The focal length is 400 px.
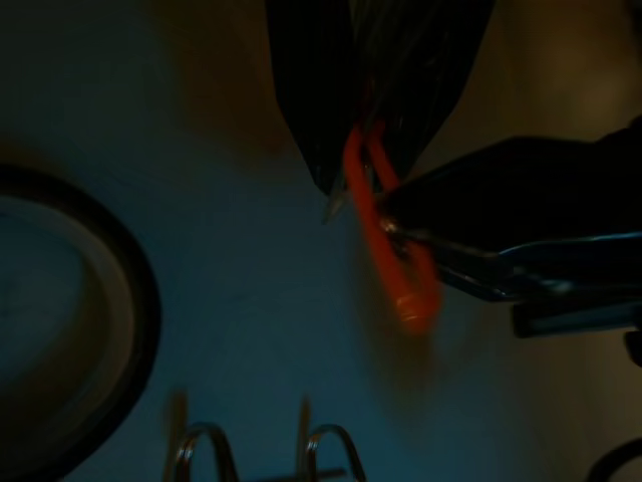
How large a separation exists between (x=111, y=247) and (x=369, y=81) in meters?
0.066

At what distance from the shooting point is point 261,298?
127mm

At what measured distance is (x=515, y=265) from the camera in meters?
0.064

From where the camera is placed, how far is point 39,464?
0.074 metres

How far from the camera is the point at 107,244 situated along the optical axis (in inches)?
3.48

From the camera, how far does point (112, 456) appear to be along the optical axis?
0.088 metres

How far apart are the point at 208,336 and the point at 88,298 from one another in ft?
0.106

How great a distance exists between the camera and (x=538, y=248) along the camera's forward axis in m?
0.062

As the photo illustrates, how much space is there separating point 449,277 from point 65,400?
0.274ft

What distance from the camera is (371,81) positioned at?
74 mm

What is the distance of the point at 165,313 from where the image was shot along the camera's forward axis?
0.333ft

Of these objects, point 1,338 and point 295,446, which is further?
point 295,446

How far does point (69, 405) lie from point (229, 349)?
0.134 ft

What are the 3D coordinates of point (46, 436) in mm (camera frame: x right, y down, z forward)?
(-55, 38, 79)

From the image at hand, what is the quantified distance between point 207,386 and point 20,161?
0.069 metres

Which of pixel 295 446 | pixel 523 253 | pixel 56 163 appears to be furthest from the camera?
pixel 295 446

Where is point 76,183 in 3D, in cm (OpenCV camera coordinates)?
(-5.6, -1.5, 9.1)

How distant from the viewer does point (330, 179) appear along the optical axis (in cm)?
8.4

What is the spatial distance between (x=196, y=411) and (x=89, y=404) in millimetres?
28

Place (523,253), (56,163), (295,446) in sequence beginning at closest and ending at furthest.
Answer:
(523,253)
(56,163)
(295,446)

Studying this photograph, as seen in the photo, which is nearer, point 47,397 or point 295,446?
point 47,397

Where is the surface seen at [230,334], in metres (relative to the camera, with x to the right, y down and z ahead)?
(-0.026, 0.025, 0.115)

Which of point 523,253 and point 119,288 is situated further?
point 119,288
